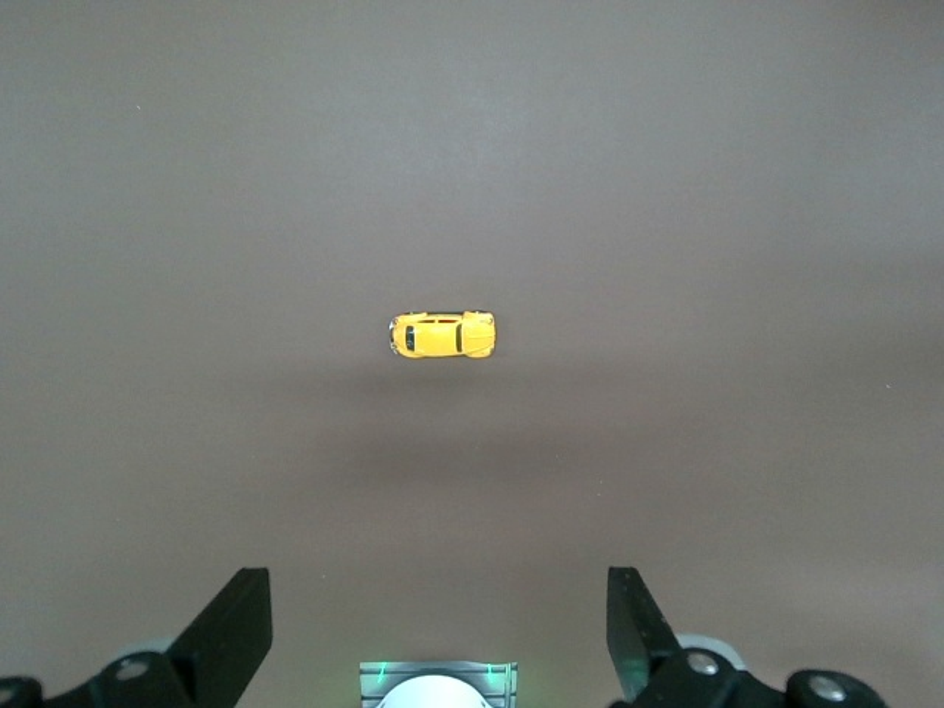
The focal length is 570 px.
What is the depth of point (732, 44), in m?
0.555
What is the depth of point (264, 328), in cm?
60.4
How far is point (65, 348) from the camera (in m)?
0.602
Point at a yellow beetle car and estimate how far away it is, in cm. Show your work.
Location: (421, 335)
Edges: (390, 334), (494, 334)
Apparent span = 494 − 390 = 104 px
Actual span ≈ 10.8 cm
Depth = focal length × actual span / apparent span = 570 × 10.8 / 104 = 59.2 cm
